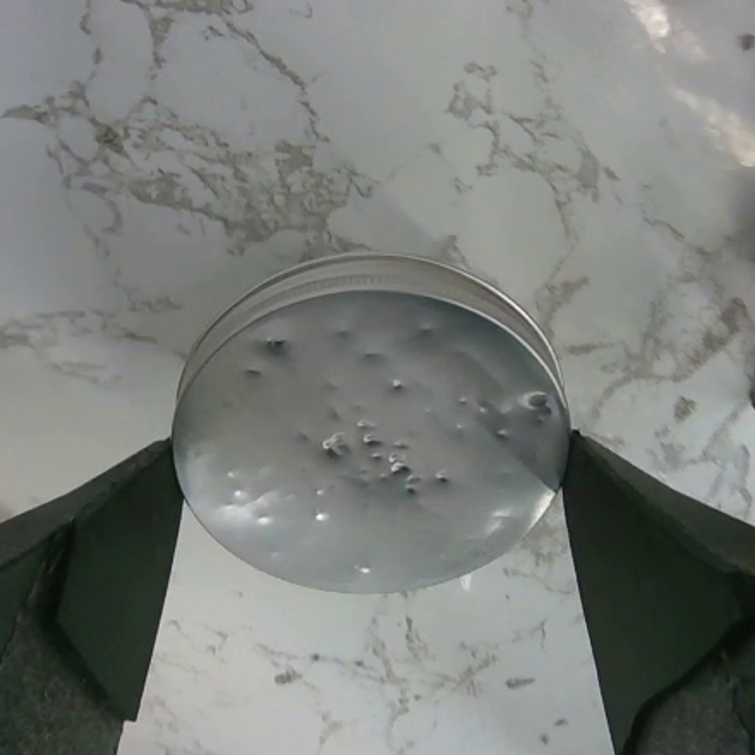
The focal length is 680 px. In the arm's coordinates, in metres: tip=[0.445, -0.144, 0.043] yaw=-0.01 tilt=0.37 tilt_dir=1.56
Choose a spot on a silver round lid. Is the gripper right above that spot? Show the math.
Silver round lid: at (371, 426)
Where the gripper would land: (372, 452)
Offset right in the image: about 0.000 m
Offset up in the image: about 0.014 m
Image right, in the arm's axes = (cos(yaw), sin(yaw)) = (cos(-0.01), sin(-0.01)) = (1.000, -0.010)
Image up, in the arm's axes = (-sin(yaw), cos(yaw)) = (0.010, 1.000)
Move = offset right * image right + offset up * image up = 0.000 * (1.000, -0.010) + 0.014 * (0.010, 1.000) = (0.000, 0.014) m
Goal = tip + move = (0.445, -0.144) + (0.000, 0.014) = (0.445, -0.130) m
Distance to move = sqrt(0.000^2 + 0.014^2) = 0.014 m
Lined up (within 0.02 m)? 0.014 < 0.02, so yes
